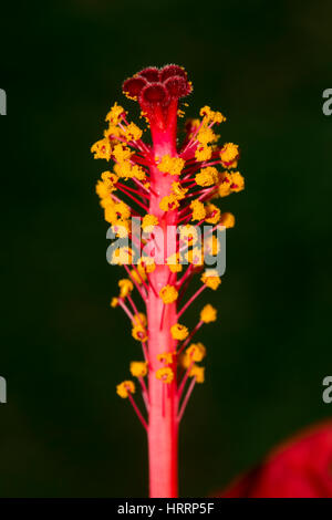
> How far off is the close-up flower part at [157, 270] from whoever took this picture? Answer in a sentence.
The close-up flower part at [157, 270] appears at a camera distance of 12.1 centimeters.
